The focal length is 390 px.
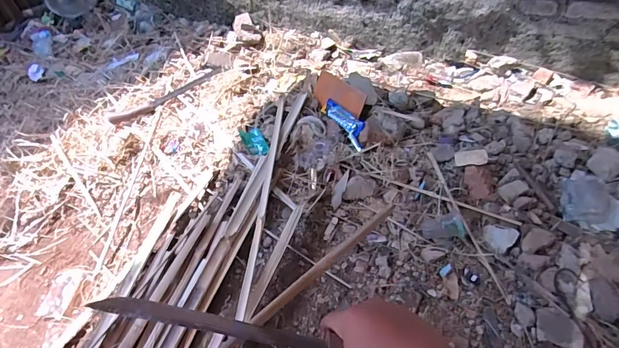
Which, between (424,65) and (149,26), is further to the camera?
(149,26)

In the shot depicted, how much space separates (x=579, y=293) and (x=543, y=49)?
0.804 m

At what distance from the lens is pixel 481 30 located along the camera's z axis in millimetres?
1283

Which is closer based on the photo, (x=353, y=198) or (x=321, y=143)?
(x=353, y=198)

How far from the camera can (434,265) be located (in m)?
0.897

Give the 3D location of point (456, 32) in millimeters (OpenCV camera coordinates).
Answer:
(492, -475, 1318)

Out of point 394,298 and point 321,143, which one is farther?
point 321,143

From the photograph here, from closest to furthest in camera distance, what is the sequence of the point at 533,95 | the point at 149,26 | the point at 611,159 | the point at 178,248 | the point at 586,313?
the point at 586,313 < the point at 178,248 < the point at 611,159 < the point at 533,95 < the point at 149,26

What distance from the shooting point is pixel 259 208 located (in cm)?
96.2

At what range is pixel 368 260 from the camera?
907mm

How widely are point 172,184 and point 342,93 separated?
0.555m

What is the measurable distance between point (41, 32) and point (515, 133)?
1.939 metres

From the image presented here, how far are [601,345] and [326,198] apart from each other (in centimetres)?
63.0

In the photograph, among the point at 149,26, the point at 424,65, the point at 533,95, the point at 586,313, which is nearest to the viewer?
the point at 586,313

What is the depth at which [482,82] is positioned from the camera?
1294 mm

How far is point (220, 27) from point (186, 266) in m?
1.081

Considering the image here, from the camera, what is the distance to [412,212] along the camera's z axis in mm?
983

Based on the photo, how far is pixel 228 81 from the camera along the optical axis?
50.88 inches

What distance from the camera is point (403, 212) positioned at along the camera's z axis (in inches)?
38.80

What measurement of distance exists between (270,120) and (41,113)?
0.792 metres

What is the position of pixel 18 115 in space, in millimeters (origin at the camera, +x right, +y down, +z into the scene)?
(-989, -199, 1334)

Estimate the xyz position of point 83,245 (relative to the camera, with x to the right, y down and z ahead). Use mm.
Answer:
(-587, 186, 1018)

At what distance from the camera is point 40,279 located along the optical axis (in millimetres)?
952
